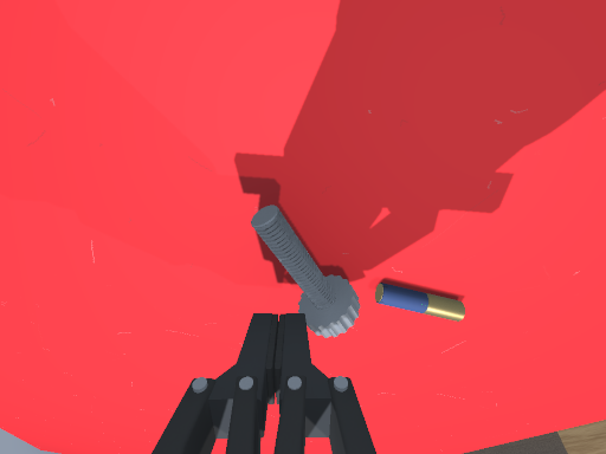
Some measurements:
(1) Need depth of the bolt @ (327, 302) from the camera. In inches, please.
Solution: It's about 5.0in away.
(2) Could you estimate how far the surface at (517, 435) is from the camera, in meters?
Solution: I'd say 0.286m.
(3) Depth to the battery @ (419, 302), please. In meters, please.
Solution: 0.138m or so.
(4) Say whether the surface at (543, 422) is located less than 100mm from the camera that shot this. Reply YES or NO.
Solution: NO.
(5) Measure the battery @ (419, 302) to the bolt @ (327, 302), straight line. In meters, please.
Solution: Around 0.048m.
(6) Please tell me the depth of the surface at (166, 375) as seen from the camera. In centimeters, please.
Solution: Depth: 26.7cm.
